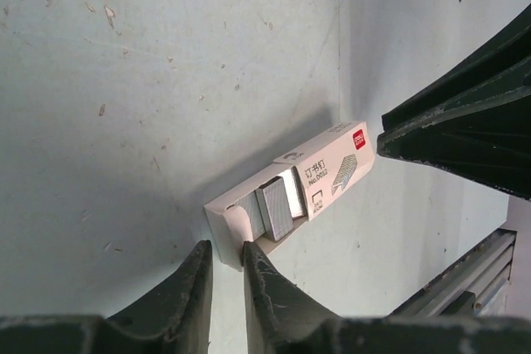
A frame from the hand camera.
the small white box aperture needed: 3.1 cm
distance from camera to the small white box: 17.2 cm
